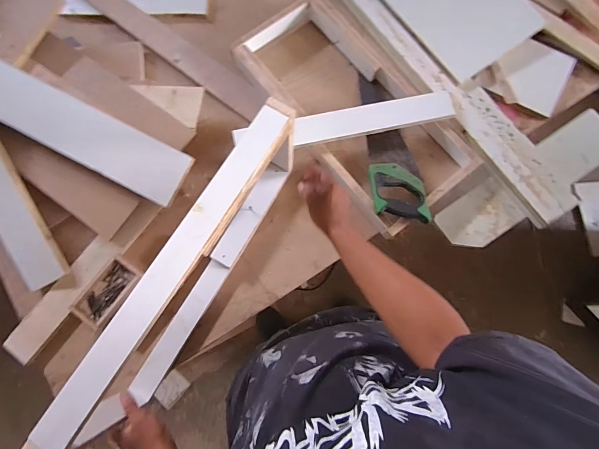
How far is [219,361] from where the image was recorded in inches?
53.81

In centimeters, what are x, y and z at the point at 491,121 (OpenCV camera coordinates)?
(45.5, -24.6, 79.6)

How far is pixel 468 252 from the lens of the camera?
1424mm

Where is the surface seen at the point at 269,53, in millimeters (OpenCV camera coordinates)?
(-81, -464, 883)

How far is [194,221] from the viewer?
1.581 ft

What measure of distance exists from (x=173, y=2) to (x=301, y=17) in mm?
342

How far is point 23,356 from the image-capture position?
2.200 ft

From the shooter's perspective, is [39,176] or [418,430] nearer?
[418,430]

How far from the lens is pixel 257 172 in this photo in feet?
1.724

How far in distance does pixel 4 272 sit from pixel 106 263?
0.790 feet

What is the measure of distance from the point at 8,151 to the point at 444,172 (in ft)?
3.178

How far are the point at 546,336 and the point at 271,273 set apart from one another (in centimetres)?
133.2

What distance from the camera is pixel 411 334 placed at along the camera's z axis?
0.456m

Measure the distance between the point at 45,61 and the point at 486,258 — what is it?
5.183ft

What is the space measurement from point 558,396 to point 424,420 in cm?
10.1

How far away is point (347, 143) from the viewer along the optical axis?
2.649ft

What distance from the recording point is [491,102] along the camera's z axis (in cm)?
81.8

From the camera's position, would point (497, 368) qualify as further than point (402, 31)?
No

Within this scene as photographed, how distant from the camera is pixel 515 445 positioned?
216 millimetres

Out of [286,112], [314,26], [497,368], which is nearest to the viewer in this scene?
[497,368]

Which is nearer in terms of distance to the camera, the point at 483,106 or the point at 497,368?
the point at 497,368

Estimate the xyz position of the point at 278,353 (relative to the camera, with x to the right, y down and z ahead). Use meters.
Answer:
(-0.034, 0.197, 0.509)

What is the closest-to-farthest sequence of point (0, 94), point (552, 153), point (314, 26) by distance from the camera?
point (0, 94), point (552, 153), point (314, 26)
